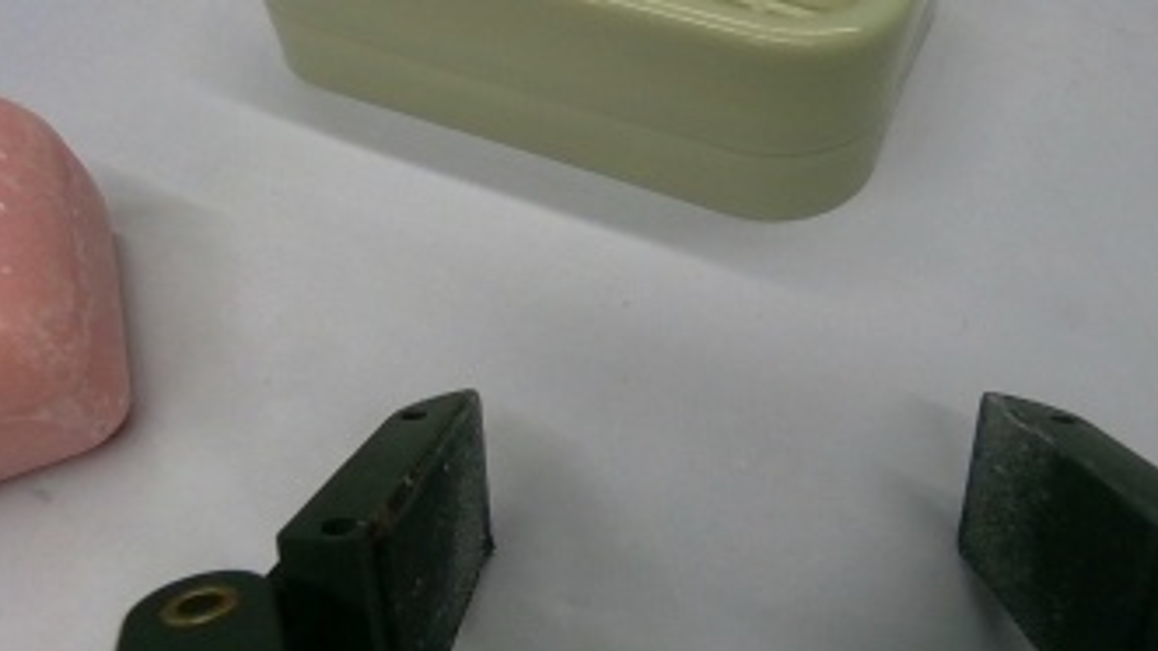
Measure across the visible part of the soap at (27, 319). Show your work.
Physical size ≈ 5.2 cm
Opposite edges: (27, 113), (27, 470)
Size in pixels = 470 − 113 = 357 px
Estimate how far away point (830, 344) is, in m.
0.121
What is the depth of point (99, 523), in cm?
10.6
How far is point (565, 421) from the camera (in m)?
0.114
